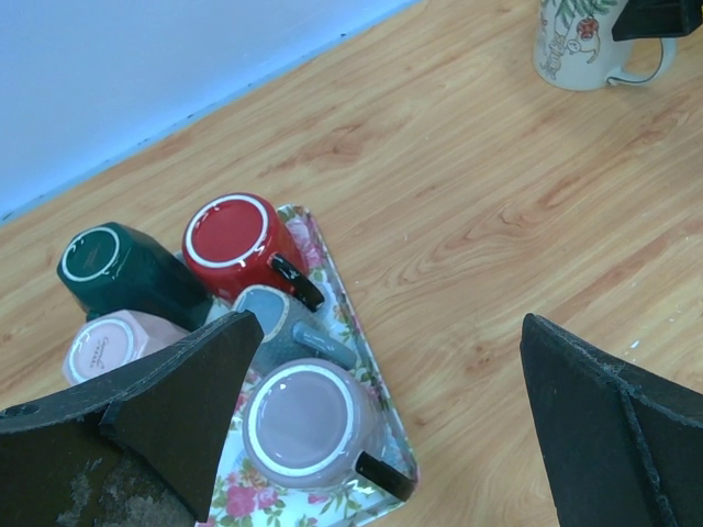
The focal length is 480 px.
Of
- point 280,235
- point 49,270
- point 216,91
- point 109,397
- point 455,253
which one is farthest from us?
point 216,91

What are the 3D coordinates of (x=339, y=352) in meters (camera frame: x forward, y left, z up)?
(0.359, 0.008, -0.067)

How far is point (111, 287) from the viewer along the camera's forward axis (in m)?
0.367

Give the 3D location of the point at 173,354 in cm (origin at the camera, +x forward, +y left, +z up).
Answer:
(10.9, 4.0, -2.0)

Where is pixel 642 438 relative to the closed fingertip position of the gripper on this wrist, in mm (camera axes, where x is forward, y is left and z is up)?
(-73, -39, -11)

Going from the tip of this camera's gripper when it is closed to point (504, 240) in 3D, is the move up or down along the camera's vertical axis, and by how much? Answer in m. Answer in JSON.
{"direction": "up", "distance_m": 0.040}

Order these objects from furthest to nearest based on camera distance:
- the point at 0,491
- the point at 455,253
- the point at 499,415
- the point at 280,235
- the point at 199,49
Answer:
the point at 199,49 → the point at 455,253 → the point at 280,235 → the point at 499,415 → the point at 0,491

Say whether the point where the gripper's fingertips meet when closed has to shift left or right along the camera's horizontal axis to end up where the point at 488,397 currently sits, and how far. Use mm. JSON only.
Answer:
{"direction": "right", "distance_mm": 100}

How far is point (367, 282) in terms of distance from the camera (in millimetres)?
444

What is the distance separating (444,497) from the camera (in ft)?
1.138

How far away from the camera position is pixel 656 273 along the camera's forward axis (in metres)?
0.390

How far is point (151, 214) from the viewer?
539 millimetres

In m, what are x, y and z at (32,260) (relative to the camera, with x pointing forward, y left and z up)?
(0.542, 0.347, 0.003)

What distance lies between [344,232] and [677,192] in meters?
0.318

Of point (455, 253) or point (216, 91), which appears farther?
point (216, 91)

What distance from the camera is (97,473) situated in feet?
0.246

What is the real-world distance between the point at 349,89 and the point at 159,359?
51.8 centimetres

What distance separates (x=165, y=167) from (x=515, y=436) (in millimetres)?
473

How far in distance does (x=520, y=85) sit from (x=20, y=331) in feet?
1.928

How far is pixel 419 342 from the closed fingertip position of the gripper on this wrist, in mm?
267

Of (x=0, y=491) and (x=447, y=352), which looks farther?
(x=447, y=352)

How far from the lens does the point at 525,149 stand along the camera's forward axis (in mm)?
478

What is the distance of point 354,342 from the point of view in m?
0.416

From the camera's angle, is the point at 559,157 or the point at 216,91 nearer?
the point at 559,157

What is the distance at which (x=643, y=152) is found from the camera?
0.448 metres

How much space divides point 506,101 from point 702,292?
27.5cm
